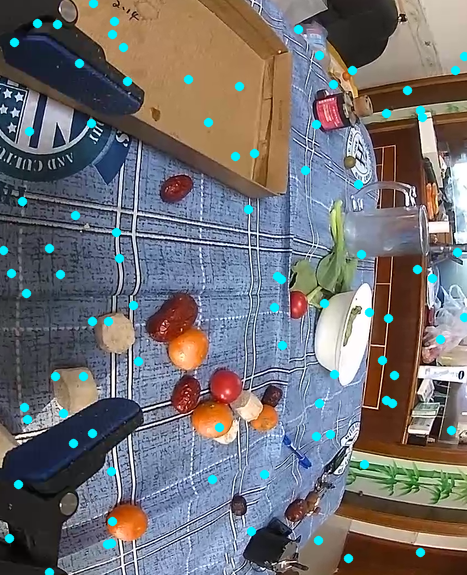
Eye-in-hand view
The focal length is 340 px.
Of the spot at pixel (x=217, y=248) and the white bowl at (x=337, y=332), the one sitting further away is the white bowl at (x=337, y=332).
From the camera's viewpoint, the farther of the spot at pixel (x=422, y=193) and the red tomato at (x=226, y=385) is the spot at pixel (x=422, y=193).
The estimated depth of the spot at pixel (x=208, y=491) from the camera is 30.5cm.
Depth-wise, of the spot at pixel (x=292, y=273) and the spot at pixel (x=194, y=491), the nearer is the spot at pixel (x=194, y=491).
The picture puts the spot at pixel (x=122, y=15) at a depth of 19.4cm.
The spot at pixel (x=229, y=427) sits 28.4cm from the camera.
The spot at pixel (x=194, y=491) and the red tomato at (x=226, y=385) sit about 12.3cm from each other.
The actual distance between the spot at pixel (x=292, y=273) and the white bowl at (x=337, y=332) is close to 10.7cm.
